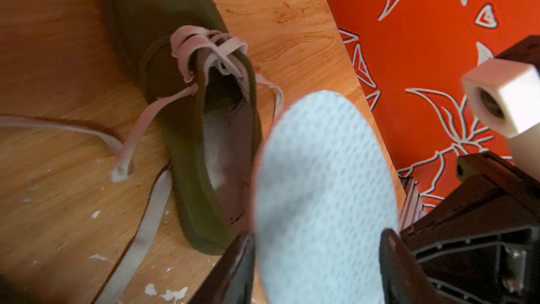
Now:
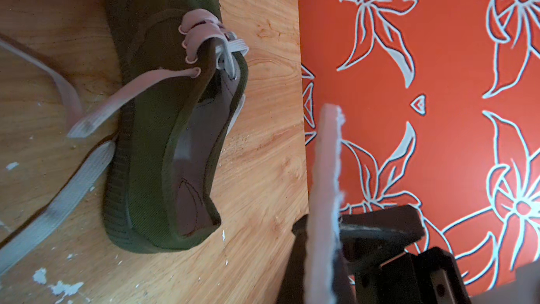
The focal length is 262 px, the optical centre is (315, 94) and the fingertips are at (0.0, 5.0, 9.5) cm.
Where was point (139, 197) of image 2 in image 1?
[196, 211]
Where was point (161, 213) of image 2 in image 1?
[215, 220]
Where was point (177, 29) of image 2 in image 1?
[170, 55]
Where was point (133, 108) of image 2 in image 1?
[165, 138]
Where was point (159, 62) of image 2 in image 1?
[159, 93]
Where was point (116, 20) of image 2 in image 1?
[127, 68]
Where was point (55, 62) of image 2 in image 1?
[97, 122]
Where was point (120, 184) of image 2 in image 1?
[180, 204]
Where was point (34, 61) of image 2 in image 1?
[78, 129]
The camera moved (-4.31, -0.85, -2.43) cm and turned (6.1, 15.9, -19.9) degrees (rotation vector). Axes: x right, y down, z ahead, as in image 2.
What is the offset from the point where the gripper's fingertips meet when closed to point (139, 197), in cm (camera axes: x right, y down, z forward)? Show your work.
Match in image 1: (196, 211)
Lens distortion: small
Corrected for the turn = (196, 211) rotated by (-6.1, -15.9, 19.9) degrees = (32, 200)
Shift in x = 32 - 139 = -107 px
Pixels from centre = 32 - 315 = -283 px
Depth = (focal length * move right - pixels from centre * move ahead) / shift = (262 * (-4.31) - (-283) * (-2.43)) / (-107) = (-1129.22 - 687.69) / (-107) = -1816.91 / (-107) = 17.0 cm
Right of the camera ≈ -11.4 cm
Down from the camera ≈ 6.3 cm
Offset = (right, down, depth) - fingertips = (-11.4, 6.3, 17.0) - (0.0, 5.0, 9.5) = (-11.4, 1.3, 7.5) cm
Between the fingers? no
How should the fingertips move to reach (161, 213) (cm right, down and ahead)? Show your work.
Match in image 1: (215, 220)
Lens distortion: small
Corrected for the turn = (215, 220) rotated by (-6.1, -15.9, 19.9) degrees = (54, 217)
Shift in x = 54 - 161 = -107 px
Pixels from centre = 54 - 315 = -261 px
Depth = (focal length * move right - pixels from centre * move ahead) / shift = (262 * (-4.31) - (-261) * (-2.43)) / (-107) = (-1129.22 - 634.23) / (-107) = -1763.45 / (-107) = 16.5 cm
Right of the camera ≈ -9.8 cm
Down from the camera ≈ 7.0 cm
Offset = (right, down, depth) - fingertips = (-9.8, 7.0, 16.5) - (0.0, 5.0, 9.5) = (-9.8, 2.0, 7.0) cm
Between the fingers? no
